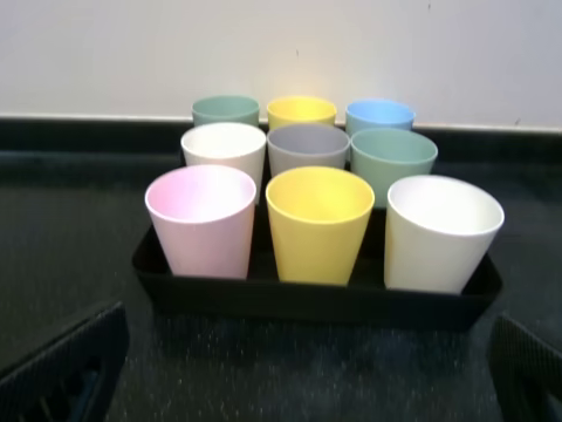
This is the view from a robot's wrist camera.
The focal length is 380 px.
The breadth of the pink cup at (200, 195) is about 6.6 centimetres.
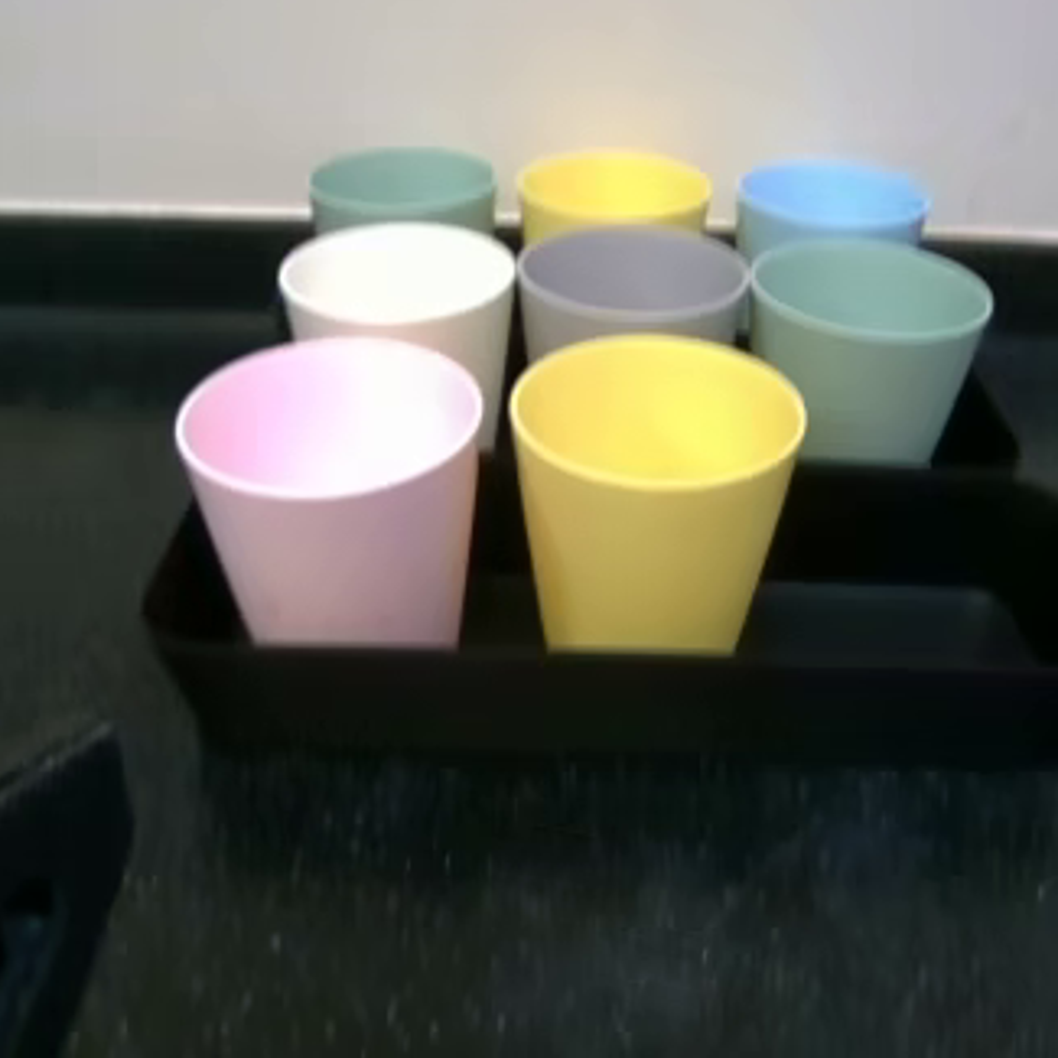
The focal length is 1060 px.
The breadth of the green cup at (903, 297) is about 6.7 centimetres.
